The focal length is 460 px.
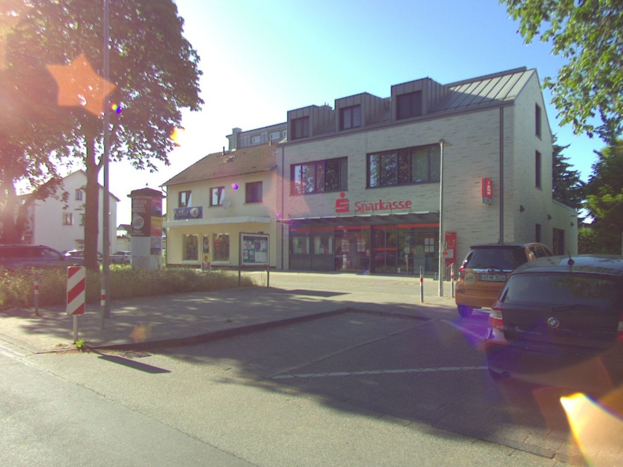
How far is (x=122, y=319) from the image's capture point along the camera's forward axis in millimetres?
10264

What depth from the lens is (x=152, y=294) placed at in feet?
48.1

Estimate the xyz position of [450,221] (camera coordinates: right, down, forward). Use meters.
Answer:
(6.41, -0.51, 20.89)

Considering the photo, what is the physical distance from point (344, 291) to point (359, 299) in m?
2.70

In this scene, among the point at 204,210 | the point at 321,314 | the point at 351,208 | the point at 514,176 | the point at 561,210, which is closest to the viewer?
the point at 321,314

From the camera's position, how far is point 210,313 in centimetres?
1087

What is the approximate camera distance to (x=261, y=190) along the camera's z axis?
2909 centimetres

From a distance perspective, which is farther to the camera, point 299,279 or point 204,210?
point 204,210

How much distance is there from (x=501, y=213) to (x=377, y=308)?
35.9 ft

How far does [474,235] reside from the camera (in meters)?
20.2

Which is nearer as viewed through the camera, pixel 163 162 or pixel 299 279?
pixel 163 162

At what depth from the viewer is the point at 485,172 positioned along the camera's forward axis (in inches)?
787

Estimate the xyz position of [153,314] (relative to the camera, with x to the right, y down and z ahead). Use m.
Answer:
(-3.75, 1.87, 10.83)

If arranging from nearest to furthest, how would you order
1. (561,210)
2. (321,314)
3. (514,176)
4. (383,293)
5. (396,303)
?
(321,314) < (396,303) < (383,293) < (514,176) < (561,210)

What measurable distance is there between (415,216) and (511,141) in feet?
17.1

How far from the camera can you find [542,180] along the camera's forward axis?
23.7 m

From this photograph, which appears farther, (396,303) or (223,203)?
(223,203)

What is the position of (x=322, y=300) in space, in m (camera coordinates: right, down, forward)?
(0.34, 1.91, 13.24)

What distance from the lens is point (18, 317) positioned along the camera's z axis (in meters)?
11.0

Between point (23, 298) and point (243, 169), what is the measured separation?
1910cm

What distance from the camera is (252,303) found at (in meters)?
12.8

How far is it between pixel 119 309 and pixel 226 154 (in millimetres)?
26086

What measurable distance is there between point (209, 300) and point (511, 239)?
13.0 metres
